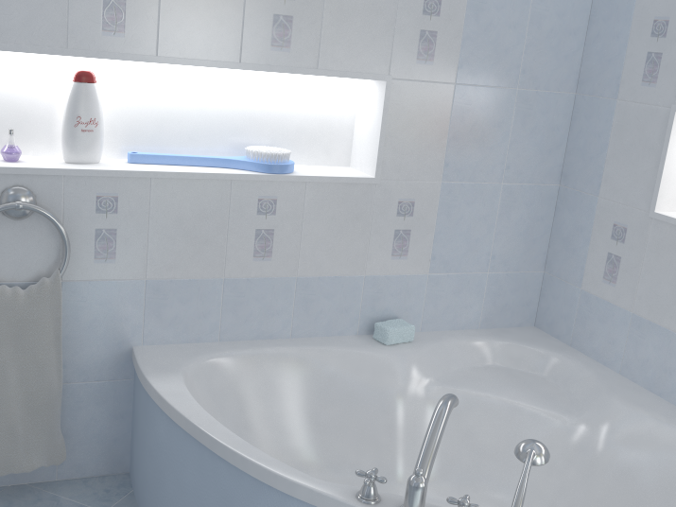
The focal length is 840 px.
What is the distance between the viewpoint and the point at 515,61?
2.91 meters

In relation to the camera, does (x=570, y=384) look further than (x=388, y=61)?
Yes

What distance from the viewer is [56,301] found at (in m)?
2.41

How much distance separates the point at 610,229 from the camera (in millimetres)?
2898

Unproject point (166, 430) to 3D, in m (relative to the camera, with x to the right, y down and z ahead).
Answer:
(-0.47, 0.49, 2.30)

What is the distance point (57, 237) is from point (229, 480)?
0.89m

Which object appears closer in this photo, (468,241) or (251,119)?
(251,119)

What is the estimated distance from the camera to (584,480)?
8.47ft

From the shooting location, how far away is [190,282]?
8.65ft

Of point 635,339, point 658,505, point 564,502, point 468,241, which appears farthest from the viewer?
point 468,241

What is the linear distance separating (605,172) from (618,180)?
0.07 metres

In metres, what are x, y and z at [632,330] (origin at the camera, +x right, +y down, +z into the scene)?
(0.97, 0.25, 2.81)

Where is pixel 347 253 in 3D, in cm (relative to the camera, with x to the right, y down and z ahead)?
(3, 0, 284)

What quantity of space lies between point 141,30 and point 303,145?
2.37 ft

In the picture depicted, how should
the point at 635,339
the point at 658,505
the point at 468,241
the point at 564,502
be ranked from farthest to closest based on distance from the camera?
the point at 468,241
the point at 635,339
the point at 564,502
the point at 658,505

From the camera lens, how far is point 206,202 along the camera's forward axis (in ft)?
8.49

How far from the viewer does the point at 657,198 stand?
2.70m

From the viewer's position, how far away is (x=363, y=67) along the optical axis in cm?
268

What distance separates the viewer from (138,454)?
8.35 ft

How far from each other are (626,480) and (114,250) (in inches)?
65.6

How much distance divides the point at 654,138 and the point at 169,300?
1622 millimetres

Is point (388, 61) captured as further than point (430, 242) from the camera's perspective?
No

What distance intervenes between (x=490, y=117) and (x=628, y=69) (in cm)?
47
